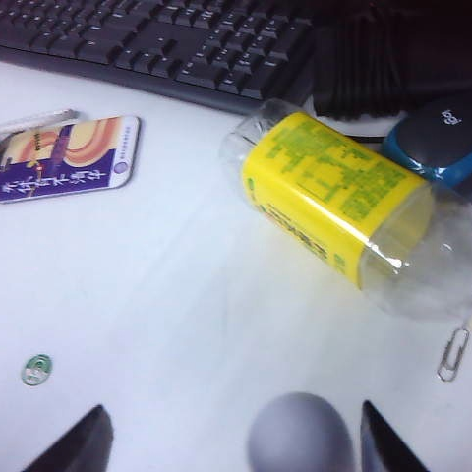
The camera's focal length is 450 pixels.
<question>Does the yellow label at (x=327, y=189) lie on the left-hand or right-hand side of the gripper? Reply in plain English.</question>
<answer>Relative to the end effector, the yellow label at (x=327, y=189) falls on the right.</answer>
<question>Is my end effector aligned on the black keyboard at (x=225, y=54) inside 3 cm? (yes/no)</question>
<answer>no</answer>
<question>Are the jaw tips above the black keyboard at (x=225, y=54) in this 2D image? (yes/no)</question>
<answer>No.</answer>
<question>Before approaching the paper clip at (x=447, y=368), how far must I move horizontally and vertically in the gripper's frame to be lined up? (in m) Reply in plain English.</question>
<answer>To center the paper clip at (x=447, y=368) on the tool axis, the gripper moves 0.088 m right and 0.087 m down.</answer>
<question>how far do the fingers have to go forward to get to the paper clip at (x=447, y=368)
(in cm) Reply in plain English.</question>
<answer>The forward offset of the paper clip at (x=447, y=368) from the gripper's fingertips along the gripper's axis is 9.1 cm.</answer>
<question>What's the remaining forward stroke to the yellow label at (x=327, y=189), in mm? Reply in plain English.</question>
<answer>The along-axis distance from the fingertips to the yellow label at (x=327, y=189) works out to 133 mm.</answer>
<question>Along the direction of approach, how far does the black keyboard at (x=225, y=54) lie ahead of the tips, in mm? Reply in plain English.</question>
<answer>Along where the gripper points, the separation between its tips and the black keyboard at (x=225, y=54) is 286 mm.</answer>
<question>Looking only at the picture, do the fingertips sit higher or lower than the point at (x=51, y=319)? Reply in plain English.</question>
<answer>The fingertips are lower in the picture.</answer>
